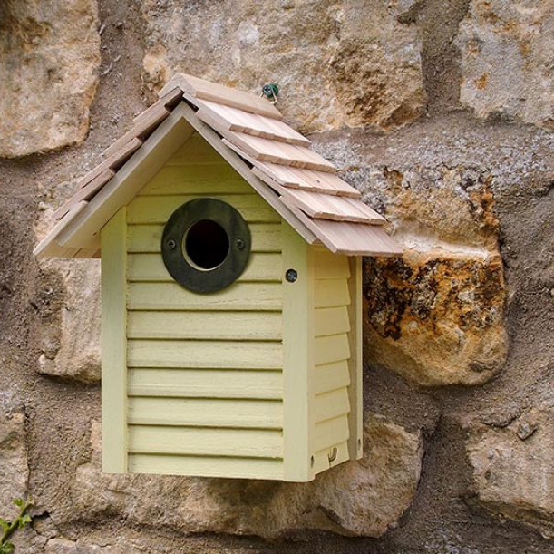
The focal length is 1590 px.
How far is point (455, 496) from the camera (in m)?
1.040
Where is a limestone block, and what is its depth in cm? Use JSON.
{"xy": [266, 501], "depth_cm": 109.2}
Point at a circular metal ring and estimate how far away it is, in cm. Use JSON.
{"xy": [206, 245], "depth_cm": 103.3}
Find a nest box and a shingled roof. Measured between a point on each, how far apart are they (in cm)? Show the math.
Nest box: pixel (225, 292), depth ~ 96.2 cm
Shingled roof: pixel (243, 150), depth ~ 92.4 cm
Gap across the image ~ 8.2 cm
Depth gap = 96.2 - 92.4 = 3.8 cm
Total distance = sqrt(gap across the image**2 + depth gap**2) = sqrt(8.2**2 + 3.8**2) = 9.0 cm
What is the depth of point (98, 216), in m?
0.968
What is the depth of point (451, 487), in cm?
104.1
